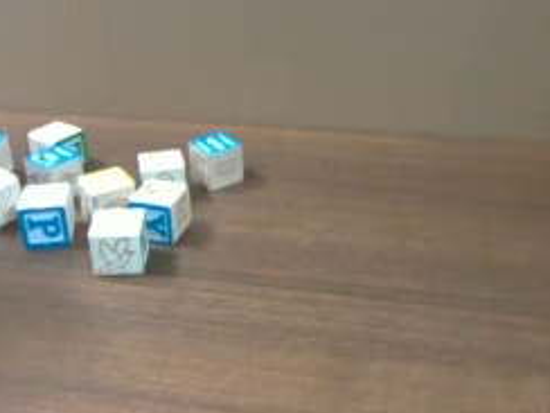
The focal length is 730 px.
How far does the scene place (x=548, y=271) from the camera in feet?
1.43

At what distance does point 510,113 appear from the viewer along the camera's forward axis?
59.1 cm

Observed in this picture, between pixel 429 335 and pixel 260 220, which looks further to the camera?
pixel 260 220

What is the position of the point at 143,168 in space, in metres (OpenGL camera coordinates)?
(-0.090, 0.027, -0.509)

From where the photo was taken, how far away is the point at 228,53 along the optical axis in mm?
611

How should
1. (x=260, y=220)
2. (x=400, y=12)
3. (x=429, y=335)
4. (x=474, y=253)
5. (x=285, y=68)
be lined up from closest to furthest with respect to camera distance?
(x=429, y=335) → (x=474, y=253) → (x=260, y=220) → (x=400, y=12) → (x=285, y=68)

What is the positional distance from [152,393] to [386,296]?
143 mm

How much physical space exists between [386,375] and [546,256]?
6.01 inches

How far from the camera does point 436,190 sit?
20.82 inches

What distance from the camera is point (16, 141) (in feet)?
2.02

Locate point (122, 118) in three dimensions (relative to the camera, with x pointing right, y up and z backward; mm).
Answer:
(-135, 79, -657)

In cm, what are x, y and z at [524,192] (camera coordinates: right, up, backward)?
(18.1, 1.0, -52.3)

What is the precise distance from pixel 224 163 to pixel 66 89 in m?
0.21

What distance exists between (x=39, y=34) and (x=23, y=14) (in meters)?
0.02

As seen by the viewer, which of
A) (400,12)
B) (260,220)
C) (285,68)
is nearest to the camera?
(260,220)

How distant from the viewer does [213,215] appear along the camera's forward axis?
0.51m

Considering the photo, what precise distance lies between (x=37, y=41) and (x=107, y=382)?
1.238 ft

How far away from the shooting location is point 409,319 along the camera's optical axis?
40.2 cm

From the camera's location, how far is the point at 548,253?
454 millimetres

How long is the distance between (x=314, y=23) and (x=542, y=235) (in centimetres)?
24.7

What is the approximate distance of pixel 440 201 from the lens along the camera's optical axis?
51.5 centimetres

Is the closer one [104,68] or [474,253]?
[474,253]
